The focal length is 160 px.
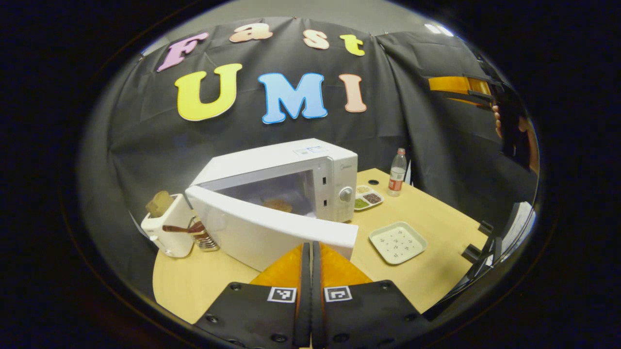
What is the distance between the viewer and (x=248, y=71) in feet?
1.740

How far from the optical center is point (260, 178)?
0.337 m

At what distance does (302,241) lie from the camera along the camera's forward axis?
154mm

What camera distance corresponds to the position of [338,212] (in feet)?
1.531

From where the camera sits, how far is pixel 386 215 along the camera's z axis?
517 millimetres

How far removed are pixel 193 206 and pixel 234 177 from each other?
0.424 feet

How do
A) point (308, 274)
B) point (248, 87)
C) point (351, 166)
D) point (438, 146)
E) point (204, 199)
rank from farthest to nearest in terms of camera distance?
point (438, 146) → point (248, 87) → point (351, 166) → point (204, 199) → point (308, 274)

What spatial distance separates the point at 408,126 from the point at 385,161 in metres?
0.339

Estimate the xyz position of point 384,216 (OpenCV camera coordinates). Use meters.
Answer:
(0.277, 0.166, 0.516)

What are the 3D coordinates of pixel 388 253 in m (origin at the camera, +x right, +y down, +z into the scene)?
(0.226, 0.249, 0.353)

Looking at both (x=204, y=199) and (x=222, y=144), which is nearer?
(x=204, y=199)

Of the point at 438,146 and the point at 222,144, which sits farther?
the point at 438,146

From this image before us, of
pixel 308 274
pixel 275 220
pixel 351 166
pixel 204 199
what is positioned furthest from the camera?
pixel 351 166

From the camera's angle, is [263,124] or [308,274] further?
[263,124]

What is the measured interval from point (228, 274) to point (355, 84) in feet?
3.896

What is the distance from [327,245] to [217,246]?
0.454 meters

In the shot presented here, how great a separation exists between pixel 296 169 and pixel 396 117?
978 millimetres

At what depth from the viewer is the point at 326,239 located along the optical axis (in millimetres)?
143

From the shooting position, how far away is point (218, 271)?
0.317 metres

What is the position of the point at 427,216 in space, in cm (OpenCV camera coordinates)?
(45.9, 17.5, 45.9)

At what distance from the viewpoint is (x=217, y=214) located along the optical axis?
21.9cm

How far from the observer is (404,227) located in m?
0.436

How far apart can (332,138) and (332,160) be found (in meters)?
0.503
